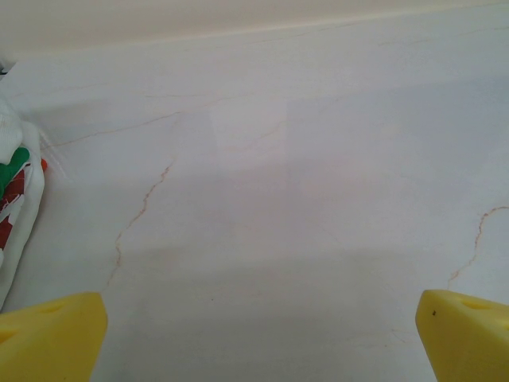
### How far must I translate sideways so my jaws align with the cloth at column 9, row 170? A rough figure will do. Tell me briefly.
For the cloth at column 9, row 170: 15 centimeters to the left.

